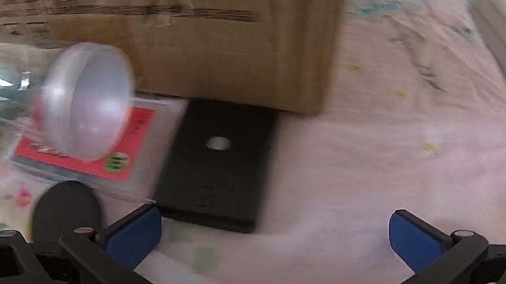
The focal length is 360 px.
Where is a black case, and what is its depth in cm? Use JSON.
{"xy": [211, 185], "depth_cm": 15.5}
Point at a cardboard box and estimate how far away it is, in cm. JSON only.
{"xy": [253, 38], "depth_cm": 15.1}
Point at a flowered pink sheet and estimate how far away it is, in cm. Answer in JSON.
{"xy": [421, 129], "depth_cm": 18.8}
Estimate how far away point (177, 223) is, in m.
0.150
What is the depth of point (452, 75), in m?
0.218
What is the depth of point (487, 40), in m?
0.403
